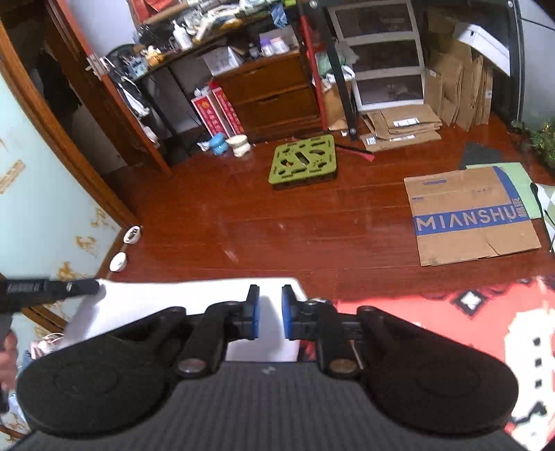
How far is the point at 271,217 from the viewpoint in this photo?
1.045 m

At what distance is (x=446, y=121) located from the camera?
1.012 metres

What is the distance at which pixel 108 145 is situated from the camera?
2.266 meters

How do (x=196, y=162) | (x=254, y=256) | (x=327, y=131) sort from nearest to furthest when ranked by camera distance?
(x=254, y=256), (x=327, y=131), (x=196, y=162)

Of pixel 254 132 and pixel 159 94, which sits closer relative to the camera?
pixel 254 132

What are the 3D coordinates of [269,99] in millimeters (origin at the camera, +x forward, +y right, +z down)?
(1278, 4, -713)

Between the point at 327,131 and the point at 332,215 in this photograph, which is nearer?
the point at 332,215

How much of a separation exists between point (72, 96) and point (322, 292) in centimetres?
288.1

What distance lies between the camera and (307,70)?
1.107 m

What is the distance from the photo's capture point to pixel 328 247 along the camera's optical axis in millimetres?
845

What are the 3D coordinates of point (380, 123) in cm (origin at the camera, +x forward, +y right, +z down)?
(113.8, 56.7, -53.7)

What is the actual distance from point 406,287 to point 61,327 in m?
1.487

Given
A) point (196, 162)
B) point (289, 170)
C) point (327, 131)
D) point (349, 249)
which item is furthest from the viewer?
point (196, 162)

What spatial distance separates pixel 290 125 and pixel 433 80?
2.798ft

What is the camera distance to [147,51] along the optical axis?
3.916 ft

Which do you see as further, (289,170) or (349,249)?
(289,170)

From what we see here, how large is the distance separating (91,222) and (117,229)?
0.185 metres

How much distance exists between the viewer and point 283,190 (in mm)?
1132

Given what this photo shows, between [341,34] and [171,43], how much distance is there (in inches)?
38.22

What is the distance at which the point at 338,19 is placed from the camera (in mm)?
984

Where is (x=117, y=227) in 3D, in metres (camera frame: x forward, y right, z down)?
(1.349, -0.896, -0.017)

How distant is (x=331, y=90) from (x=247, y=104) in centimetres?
49.5

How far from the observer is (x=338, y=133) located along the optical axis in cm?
126.4
